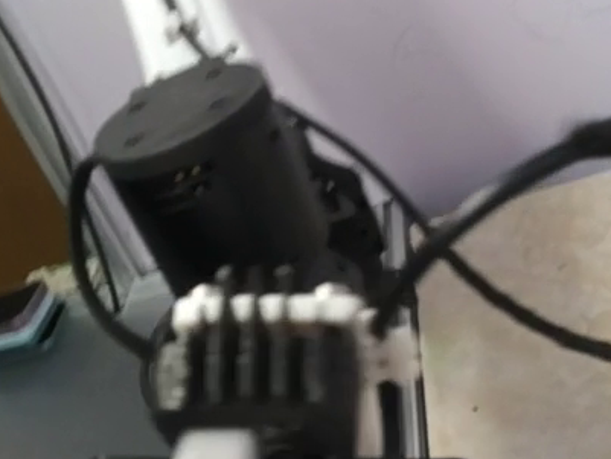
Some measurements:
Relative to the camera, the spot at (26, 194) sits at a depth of 142.2 cm.
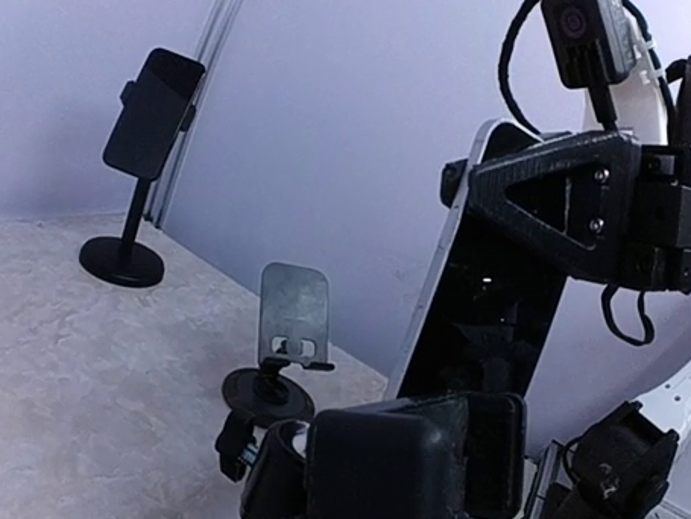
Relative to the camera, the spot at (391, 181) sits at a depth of 71.9 cm.
